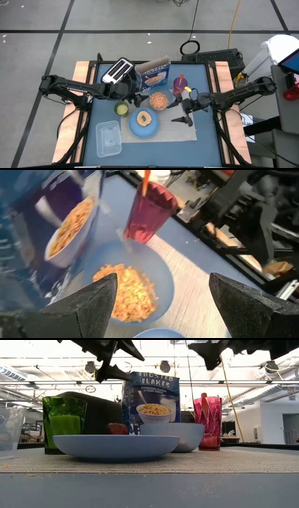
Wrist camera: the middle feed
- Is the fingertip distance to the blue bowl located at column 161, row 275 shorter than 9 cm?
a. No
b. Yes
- a.
